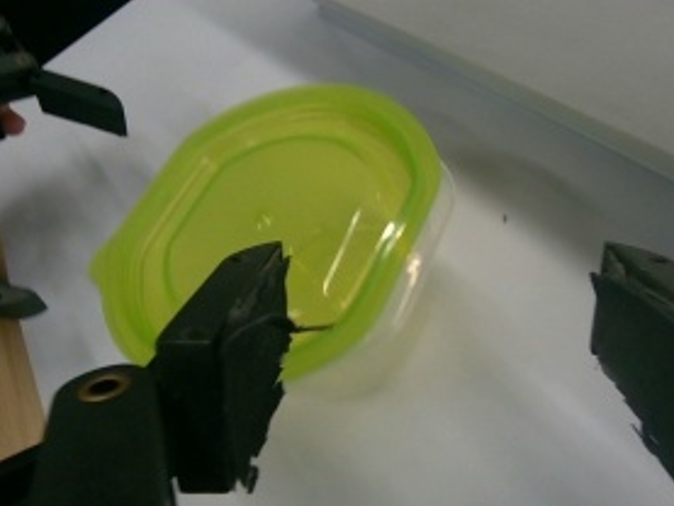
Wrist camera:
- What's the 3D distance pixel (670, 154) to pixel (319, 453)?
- 15.4 centimetres
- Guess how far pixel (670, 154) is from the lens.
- 16.3 centimetres or so.
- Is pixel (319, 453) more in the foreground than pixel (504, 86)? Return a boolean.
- True
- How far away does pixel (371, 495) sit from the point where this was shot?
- About 16.7 centimetres.
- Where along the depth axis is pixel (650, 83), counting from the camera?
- Somewhere near 17.9 centimetres.
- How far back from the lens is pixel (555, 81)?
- Approximately 19.8 centimetres.
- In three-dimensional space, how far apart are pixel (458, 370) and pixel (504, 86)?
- ~12.0 centimetres
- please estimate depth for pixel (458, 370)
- Roughly 17.4 centimetres.
